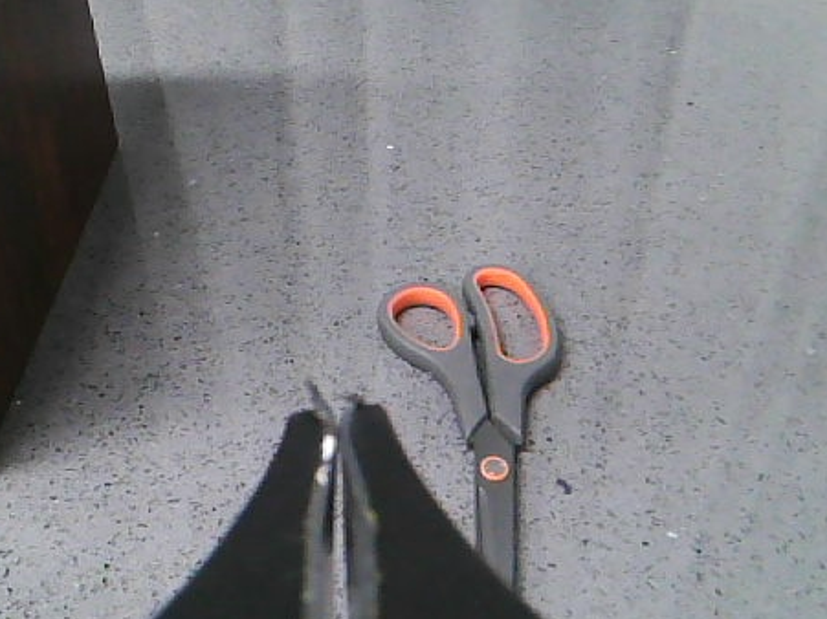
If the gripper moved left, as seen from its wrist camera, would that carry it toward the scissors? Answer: no
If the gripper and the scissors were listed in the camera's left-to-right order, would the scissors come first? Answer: no
